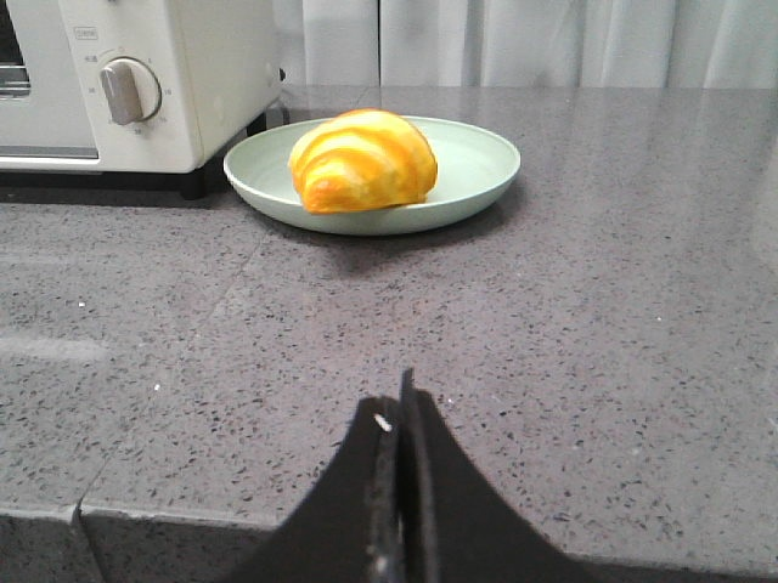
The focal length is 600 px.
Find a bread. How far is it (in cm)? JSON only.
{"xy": [362, 162], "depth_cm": 29.7}
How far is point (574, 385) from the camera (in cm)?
23.4
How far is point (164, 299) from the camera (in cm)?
29.6
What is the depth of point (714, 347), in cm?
25.5
